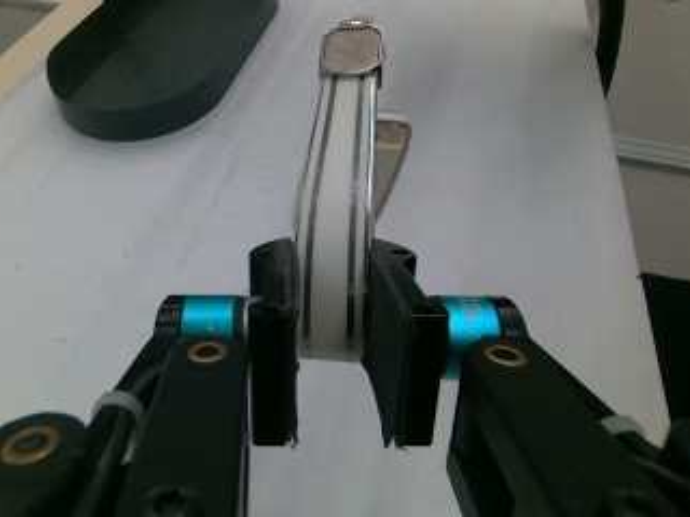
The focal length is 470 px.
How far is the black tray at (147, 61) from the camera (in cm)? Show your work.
Physical size ≈ 15.9 cm
Opposite edges: (48, 70), (238, 70)
Size in the image = 238 − 48 = 190 px
Distance from the camera = focal length × physical size ÷ size in the image = 470 × 15.9 ÷ 190 = 39.3 cm
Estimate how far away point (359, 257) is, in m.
0.088
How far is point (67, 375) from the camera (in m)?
0.253
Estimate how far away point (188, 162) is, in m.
0.349
